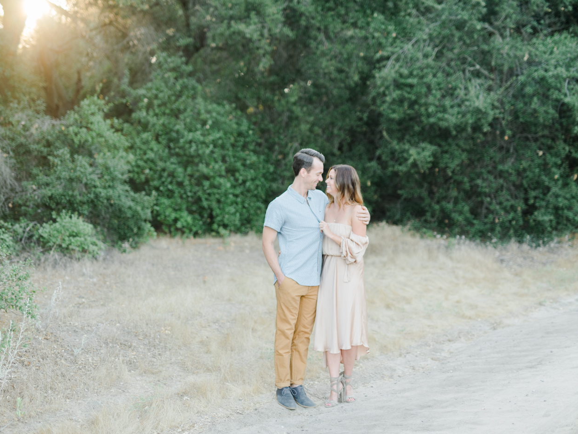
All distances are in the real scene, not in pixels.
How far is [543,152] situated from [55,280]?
994cm

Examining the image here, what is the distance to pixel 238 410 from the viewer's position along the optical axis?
4238mm

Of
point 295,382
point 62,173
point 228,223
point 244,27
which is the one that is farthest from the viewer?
point 228,223

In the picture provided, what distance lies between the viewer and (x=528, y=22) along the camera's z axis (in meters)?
10.7

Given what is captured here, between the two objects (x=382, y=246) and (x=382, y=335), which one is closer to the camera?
(x=382, y=335)

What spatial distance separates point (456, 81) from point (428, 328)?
18.3 ft

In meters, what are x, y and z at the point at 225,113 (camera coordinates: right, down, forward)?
(-1.67, -2.68, 12.57)

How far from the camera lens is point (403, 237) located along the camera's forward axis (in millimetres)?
12504

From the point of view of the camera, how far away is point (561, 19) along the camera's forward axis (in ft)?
36.3

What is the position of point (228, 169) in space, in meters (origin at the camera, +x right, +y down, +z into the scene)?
(-1.62, -1.26, 12.90)

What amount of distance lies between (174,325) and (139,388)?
1.46m

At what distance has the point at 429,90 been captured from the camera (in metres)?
10.2

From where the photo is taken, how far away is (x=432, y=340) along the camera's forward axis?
244 inches

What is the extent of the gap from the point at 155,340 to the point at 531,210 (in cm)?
905

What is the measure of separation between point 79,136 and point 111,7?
4854 millimetres

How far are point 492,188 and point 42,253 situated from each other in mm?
9331

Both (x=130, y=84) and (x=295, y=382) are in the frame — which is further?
(x=130, y=84)

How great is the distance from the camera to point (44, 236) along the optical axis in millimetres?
8056

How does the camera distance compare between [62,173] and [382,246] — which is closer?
[62,173]

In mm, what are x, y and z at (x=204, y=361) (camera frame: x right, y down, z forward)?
(-927, 1584, 5300)

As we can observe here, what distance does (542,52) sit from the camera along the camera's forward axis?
9585mm

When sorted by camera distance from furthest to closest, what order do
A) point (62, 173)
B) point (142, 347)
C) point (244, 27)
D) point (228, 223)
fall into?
point (228, 223) > point (244, 27) > point (62, 173) > point (142, 347)

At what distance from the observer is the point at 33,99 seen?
11.0 metres
